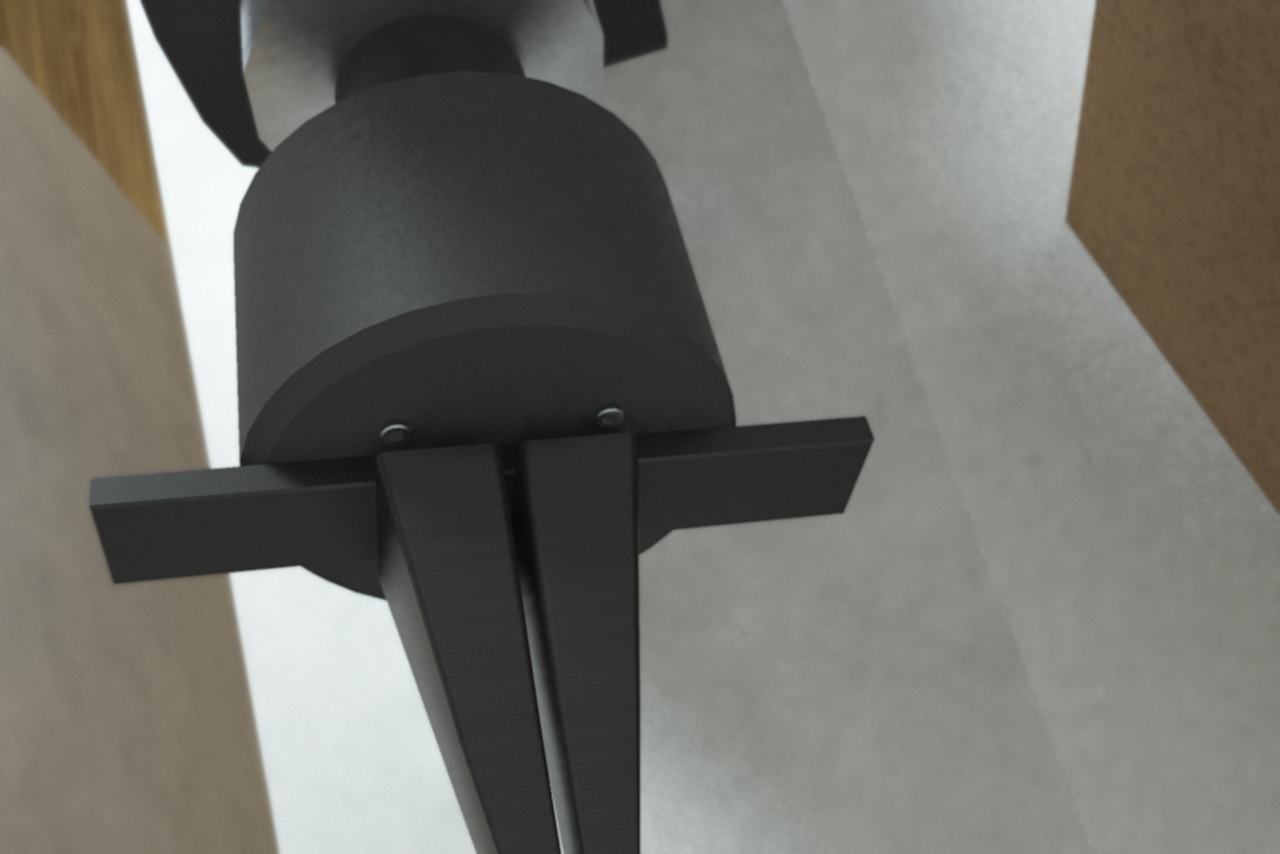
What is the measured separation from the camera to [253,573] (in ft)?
1.309

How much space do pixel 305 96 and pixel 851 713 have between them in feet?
0.648

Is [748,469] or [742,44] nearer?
[748,469]

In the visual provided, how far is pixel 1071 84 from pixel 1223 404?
124mm

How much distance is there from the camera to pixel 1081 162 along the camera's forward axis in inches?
14.72

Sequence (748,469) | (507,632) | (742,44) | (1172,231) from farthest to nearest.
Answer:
(742,44), (1172,231), (748,469), (507,632)

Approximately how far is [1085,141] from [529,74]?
6.22 inches

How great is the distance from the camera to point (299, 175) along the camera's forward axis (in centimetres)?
22.8

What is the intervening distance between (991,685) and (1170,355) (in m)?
0.105

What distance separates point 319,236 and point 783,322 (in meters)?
0.210

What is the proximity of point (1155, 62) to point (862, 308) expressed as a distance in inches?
4.53

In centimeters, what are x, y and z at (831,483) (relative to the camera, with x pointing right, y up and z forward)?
(3.4, -1.0, 24.1)

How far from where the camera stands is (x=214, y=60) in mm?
305

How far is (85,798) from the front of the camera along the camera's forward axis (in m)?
0.650

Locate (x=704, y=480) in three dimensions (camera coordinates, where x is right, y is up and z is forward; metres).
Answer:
(0.011, -0.009, 0.232)

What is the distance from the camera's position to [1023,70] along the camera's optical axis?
1.415 ft

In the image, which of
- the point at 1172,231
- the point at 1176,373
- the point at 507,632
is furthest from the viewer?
the point at 1176,373

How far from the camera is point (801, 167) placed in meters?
0.431

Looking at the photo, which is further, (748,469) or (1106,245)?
(1106,245)

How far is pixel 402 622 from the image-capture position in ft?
0.719

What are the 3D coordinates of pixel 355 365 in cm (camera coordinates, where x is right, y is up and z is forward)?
(-4.2, 0.9, 20.2)

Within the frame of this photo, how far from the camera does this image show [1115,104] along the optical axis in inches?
13.37
